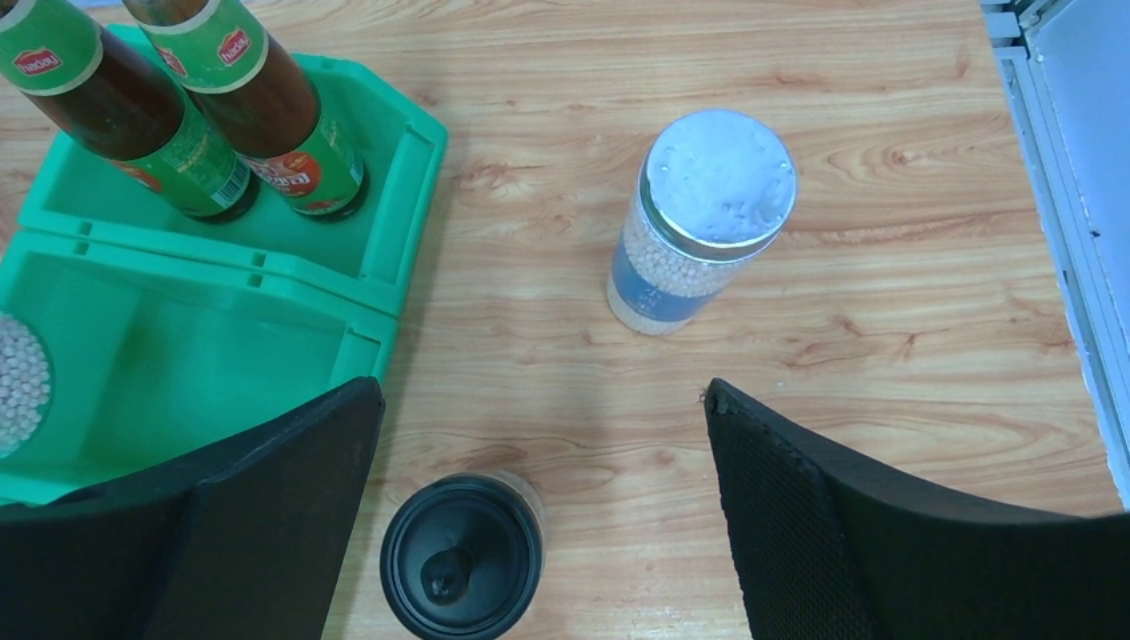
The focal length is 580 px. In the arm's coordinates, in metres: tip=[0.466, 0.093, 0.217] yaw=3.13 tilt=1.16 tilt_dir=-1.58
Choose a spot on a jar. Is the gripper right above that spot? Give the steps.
Jar: at (716, 190)
Going straight down, the gripper lands at: (549, 447)
Gap right in the picture: about 0.062 m
Gap up in the picture: about 0.081 m
Picture right, in the arm's axes = (cos(yaw), sin(yaw)) = (cos(3.13), sin(3.13)) = (-1.000, 0.012)
Picture up, in the arm's axes = (-sin(yaw), cos(yaw)) = (-0.012, -1.000)
Move = gap right * picture right + gap up * picture up = 0.062 * (-1.000, 0.012) + 0.081 * (-0.012, -1.000) = (-0.063, -0.080) m
Goal = tip + move = (0.466, 0.093) + (-0.063, -0.080) = (0.403, 0.013) m
Distance to move = sqrt((-0.063)^2 + (-0.080)^2) = 0.102 m
Lined up (within 0.02 m)? 0.102 >= 0.02, so no
